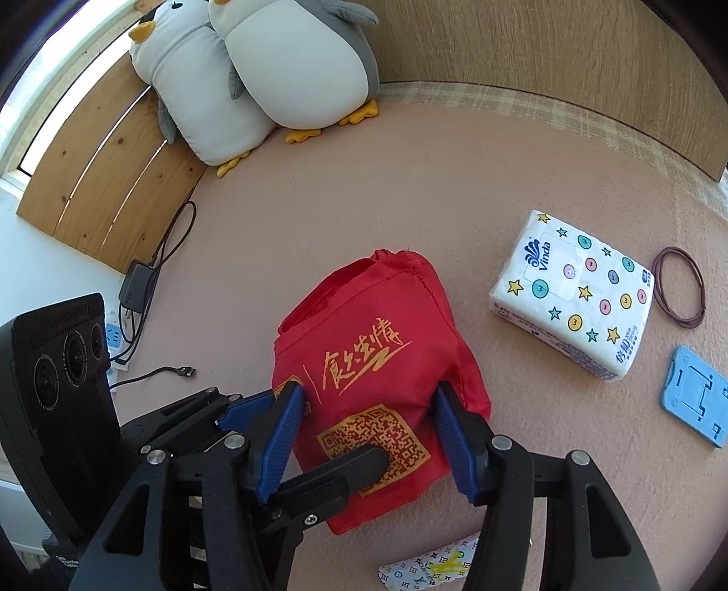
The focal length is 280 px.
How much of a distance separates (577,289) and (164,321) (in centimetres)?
37.0

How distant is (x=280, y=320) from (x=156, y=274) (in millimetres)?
267

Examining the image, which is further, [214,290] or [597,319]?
[214,290]

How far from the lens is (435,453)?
0.10 m

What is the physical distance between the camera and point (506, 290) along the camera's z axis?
0.11 meters

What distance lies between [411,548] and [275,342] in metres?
0.14

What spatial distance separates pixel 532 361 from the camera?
0.12m

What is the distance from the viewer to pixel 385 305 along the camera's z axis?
11.6cm

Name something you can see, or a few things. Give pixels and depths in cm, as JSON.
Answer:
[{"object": "pink mat", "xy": [410, 182], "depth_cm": 17.8}]

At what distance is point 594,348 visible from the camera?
0.279 feet

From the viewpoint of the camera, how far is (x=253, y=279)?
0.700 ft

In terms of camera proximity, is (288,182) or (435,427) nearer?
(435,427)

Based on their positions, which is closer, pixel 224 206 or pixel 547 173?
pixel 547 173

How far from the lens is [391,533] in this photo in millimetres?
119

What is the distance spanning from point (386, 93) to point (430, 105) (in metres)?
0.07

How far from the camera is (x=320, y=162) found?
225mm

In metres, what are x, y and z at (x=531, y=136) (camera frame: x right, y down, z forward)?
(0.122, -0.132, 0.149)

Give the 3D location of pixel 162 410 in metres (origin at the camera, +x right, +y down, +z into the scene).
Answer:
(-0.124, 0.058, 0.132)
